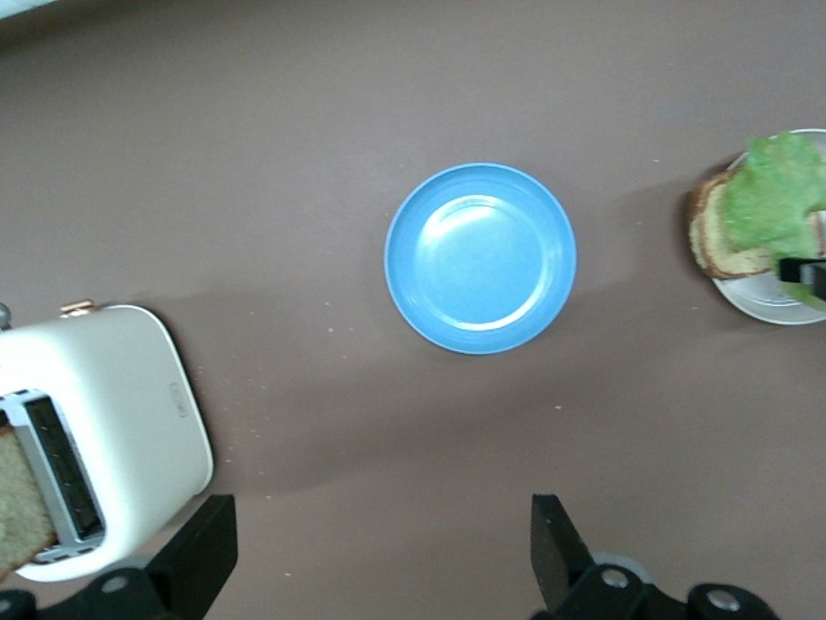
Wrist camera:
To fix the centring error on the toaster, should the camera be rotated right or left? Answer: left
Rotating the image by a full turn, which half holds the toaster, right or left? Answer: left
